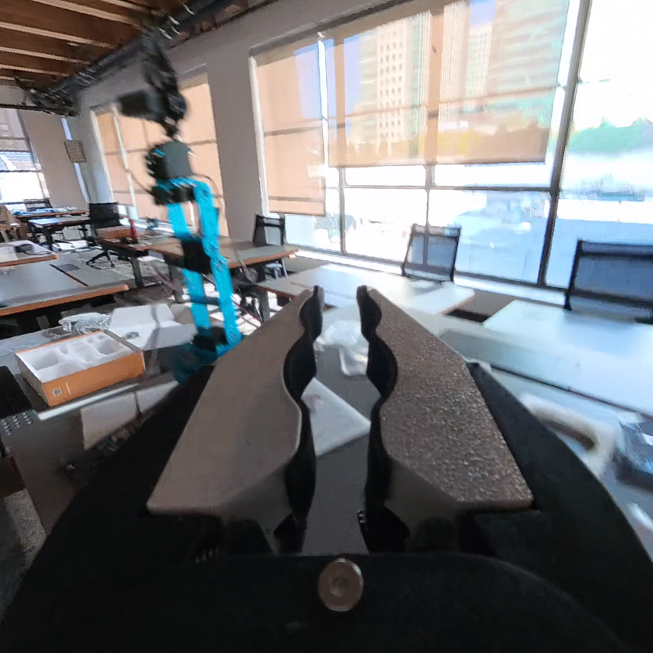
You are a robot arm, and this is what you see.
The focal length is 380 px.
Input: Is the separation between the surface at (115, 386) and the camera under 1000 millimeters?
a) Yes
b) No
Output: b
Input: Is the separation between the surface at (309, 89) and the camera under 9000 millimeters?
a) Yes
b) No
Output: a
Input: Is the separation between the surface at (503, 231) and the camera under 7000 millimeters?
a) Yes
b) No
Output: a
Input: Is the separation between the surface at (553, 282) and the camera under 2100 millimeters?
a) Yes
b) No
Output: b
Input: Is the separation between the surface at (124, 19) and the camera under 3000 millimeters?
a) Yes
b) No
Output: b
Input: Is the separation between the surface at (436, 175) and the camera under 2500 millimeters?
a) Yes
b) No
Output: b
